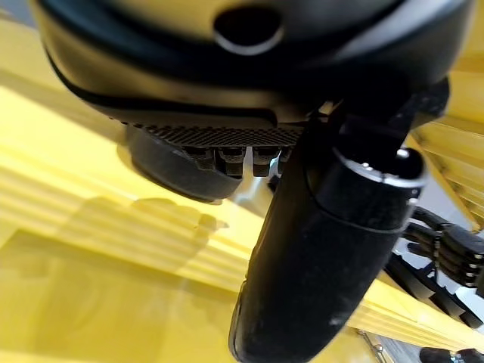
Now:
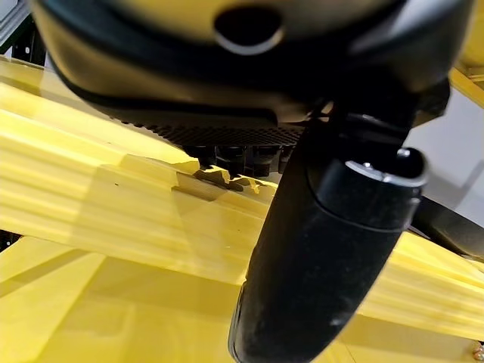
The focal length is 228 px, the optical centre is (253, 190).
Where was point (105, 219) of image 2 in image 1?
[28, 214]
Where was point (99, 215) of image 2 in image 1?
[23, 211]
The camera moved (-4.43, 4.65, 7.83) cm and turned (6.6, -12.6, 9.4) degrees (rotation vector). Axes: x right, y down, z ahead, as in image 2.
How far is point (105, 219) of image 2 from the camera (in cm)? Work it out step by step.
In image 1: (28, 214)
Lens distortion: small
Without the rotation = (28, 214) rotated by (-6.6, 12.6, -9.4) degrees = (114, 263)
Parallax in y = 263 - 219 = 44 px
Pixels from centre = 263 - 190 = 73 px
Depth = (focal length * move down - pixels from centre * move ahead) / parallax = (228 * 4.65 - 73 * 7.83) / 44 = (1060.2 - 571.59) / 44 = 488.61 / 44 = 11.1 cm
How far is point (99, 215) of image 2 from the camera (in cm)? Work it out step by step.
In image 1: (23, 211)
Lens distortion: small
Without the rotation = (23, 211) rotated by (-6.6, 12.6, -9.4) degrees = (110, 261)
Parallax in y = 261 - 215 = 46 px
Pixels from centre = 261 - 190 = 71 px
Depth = (focal length * move down - pixels from centre * move ahead) / parallax = (228 * 4.65 - 71 * 7.83) / 46 = (1060.2 - 555.93) / 46 = 504.27 / 46 = 11.0 cm
